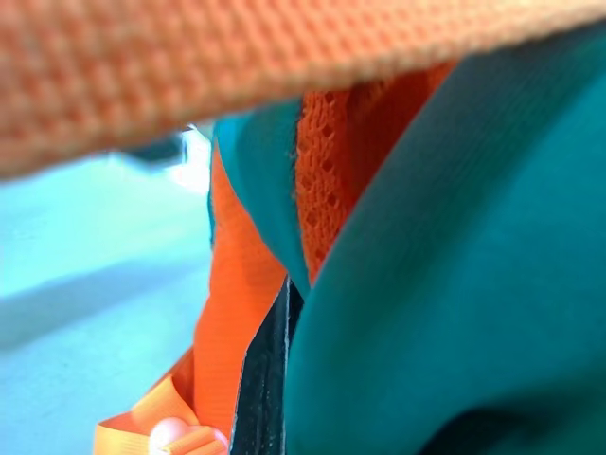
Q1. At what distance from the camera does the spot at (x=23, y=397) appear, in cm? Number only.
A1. 26.6

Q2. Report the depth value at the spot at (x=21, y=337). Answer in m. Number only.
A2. 0.307

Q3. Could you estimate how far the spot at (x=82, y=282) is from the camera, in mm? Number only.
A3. 362

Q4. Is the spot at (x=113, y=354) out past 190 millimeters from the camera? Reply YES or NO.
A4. YES

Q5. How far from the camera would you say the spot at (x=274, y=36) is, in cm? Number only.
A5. 4.2

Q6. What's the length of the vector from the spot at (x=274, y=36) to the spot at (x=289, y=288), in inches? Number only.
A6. 1.8

